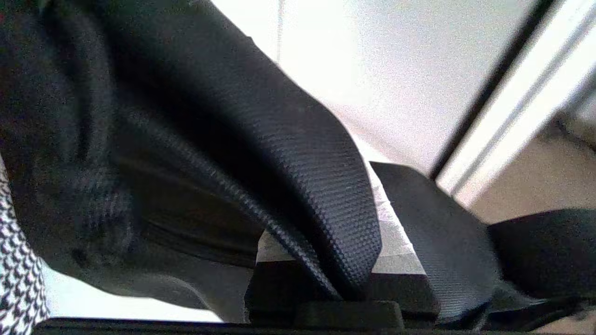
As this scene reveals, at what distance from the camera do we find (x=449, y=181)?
571mm
